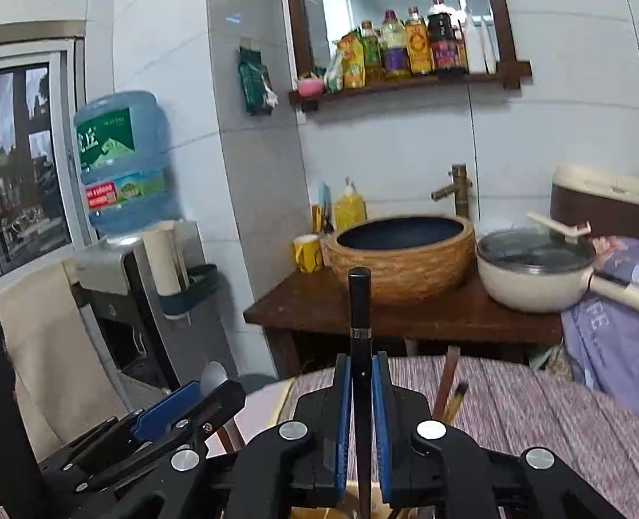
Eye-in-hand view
How much further from the lens than the black chopstick at (361, 323) is the striped purple mat at (564, 437)?
approximately 0.224 m
How much further from the lens than the point at (90, 103) is the point at (556, 154)?
approximately 0.113 m
How much further from the lens than the point at (558, 293) is the point at (512, 13)?
approximately 0.170 m
